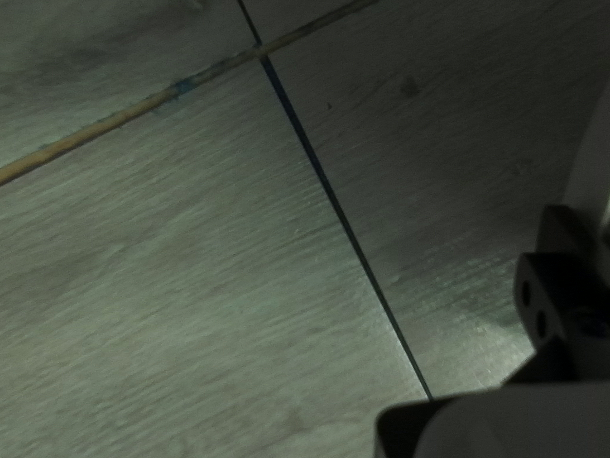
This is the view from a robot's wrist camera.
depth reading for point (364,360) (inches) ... 11.7
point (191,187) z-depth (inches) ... 10.7
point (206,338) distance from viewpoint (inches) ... 11.3
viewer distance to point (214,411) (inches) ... 11.6
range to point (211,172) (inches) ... 10.7
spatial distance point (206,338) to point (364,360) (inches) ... 3.1
